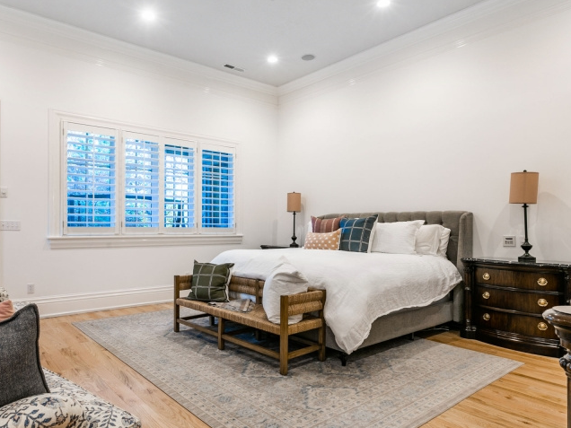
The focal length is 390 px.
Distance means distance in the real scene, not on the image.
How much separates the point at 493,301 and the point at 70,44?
17.3 feet

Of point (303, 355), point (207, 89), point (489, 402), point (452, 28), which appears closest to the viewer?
point (489, 402)

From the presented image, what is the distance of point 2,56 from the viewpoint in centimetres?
394

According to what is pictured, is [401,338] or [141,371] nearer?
[141,371]

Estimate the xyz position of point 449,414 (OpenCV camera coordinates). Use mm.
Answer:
(911, 1138, 2207)

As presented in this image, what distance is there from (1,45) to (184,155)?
238 centimetres

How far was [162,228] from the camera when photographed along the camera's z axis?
5129mm

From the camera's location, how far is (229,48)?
201 inches

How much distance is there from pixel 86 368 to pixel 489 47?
489 centimetres

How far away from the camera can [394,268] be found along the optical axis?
3362mm

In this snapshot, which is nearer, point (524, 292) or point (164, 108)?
point (524, 292)

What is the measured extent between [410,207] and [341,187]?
1095 millimetres

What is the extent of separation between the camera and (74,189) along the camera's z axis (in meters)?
4.36

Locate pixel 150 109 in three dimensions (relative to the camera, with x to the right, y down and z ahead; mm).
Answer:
(-1822, -1381, 5090)

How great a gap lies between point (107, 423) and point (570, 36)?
15.5ft

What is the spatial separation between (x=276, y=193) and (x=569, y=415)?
229 inches

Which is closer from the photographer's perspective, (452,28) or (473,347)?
(473,347)

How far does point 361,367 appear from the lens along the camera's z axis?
2859 mm

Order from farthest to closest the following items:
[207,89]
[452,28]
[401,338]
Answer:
[207,89] → [452,28] → [401,338]

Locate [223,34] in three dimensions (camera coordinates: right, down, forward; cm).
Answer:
(-77, -213, 472)

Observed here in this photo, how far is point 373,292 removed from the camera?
9.76 feet

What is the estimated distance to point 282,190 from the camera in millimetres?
6559

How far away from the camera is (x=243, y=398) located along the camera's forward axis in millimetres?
2261
